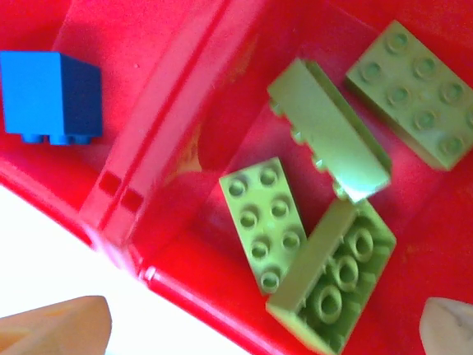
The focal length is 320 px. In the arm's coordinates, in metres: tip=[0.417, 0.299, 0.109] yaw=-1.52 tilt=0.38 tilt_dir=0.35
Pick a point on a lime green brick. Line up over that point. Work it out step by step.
Lime green brick: at (321, 298)
Where the gripper would land: (281, 251)
Error right in the image ~ 0.018 m
Error up in the image ~ -0.014 m
Image right, in the arm's axes = (cos(yaw), sin(yaw)) = (cos(-1.52), sin(-1.52)) = (0.051, -0.999)
Image up, in the arm's axes = (-sin(yaw), cos(yaw)) = (0.999, 0.051)
Move = error right * image right + error up * image up = 0.018 * (0.051, -0.999) + (-0.014) * (0.999, 0.051) = (-0.013, -0.019) m
New position = tip + move = (0.417, 0.299) + (-0.013, -0.019) = (0.404, 0.280) m
Length of the move = sqrt((-0.013)**2 + (-0.019)**2) = 0.023 m
Lined up before moving (within 0.02 m)? 0.023 >= 0.02, so no
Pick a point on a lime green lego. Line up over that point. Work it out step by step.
Lime green lego: at (436, 113)
Where the gripper would land: (281, 251)
Error right in the image ~ 0.068 m
Error up in the image ~ 0.066 m
Image right, in the arm's axes = (cos(yaw), sin(yaw)) = (cos(-1.52), sin(-1.52)) = (0.051, -0.999)
Image up, in the arm's axes = (-sin(yaw), cos(yaw)) = (0.999, 0.051)
Move = error right * image right + error up * image up = 0.068 * (0.051, -0.999) + 0.066 * (0.999, 0.051) = (0.069, -0.065) m
New position = tip + move = (0.417, 0.299) + (0.069, -0.065) = (0.486, 0.234) m
Length of the move = sqrt(0.069**2 + (-0.065)**2) = 0.095 m
Lined up before moving (within 0.02 m)? 0.095 >= 0.02, so no
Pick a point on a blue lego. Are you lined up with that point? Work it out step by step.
Blue lego: at (52, 94)
Where the gripper would land: (281, 251)
Error right in the image ~ -0.110 m
Error up in the image ~ 0.076 m
Image right, in the arm's axes = (cos(yaw), sin(yaw)) = (cos(-1.52), sin(-1.52)) = (0.051, -0.999)
Image up, in the arm's axes = (-sin(yaw), cos(yaw)) = (0.999, 0.051)
Move = error right * image right + error up * image up = -0.110 * (0.051, -0.999) + 0.076 * (0.999, 0.051) = (0.070, 0.114) m
New position = tip + move = (0.417, 0.299) + (0.070, 0.114) = (0.487, 0.413) m
Length of the move = sqrt(0.070**2 + 0.114**2) = 0.134 m
Lined up (within 0.02 m)? 0.134 >= 0.02, so no
